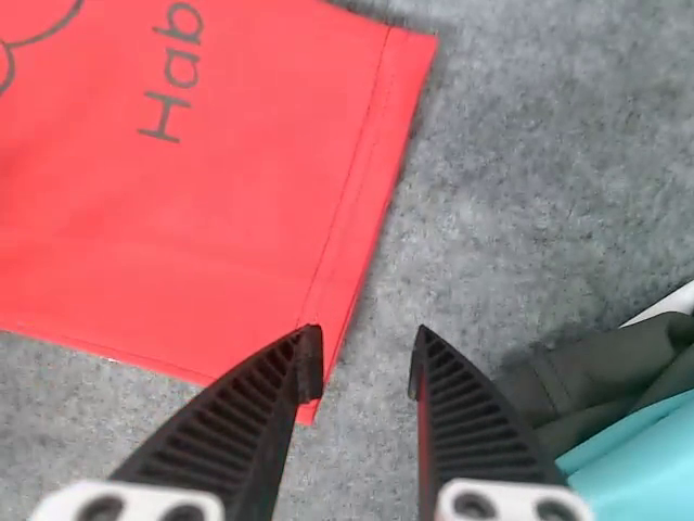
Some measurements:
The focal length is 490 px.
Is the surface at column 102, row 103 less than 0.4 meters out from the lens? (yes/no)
Yes.
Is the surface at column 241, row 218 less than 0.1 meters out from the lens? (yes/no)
No.
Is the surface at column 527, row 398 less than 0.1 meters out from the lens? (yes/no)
No.
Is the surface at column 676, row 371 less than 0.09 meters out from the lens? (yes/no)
No.
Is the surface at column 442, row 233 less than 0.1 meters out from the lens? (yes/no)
No.
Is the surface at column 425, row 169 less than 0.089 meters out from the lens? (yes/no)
No.
